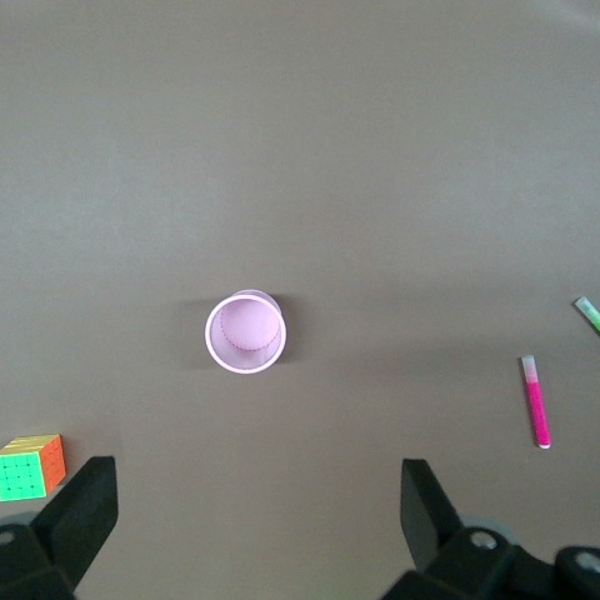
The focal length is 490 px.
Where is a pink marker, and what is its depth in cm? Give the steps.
Position in the image: (529, 365)
Endpoints: (527, 355), (544, 447)
Size in the image = √((544 − 527)² + (447 − 355)²) = 94 px
Physical size ≈ 13.2 cm
Distance = focal length × physical size / size in the image = 490 × 13.2 / 94 = 68.8 cm
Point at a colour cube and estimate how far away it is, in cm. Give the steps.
Position in the image: (29, 468)
Endpoints: (24, 436), (32, 497)
Size in the image = √((32 − 24)² + (497 − 436)²) = 62 px
Physical size ≈ 8.1 cm
Distance = focal length × physical size / size in the image = 490 × 8.1 / 62 = 64.0 cm
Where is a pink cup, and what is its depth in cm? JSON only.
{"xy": [245, 328], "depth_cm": 63.2}
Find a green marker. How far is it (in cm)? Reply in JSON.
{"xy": [599, 321], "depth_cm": 64.4}
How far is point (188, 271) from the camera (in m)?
0.631
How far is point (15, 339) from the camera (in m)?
0.635
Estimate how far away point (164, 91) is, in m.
0.602
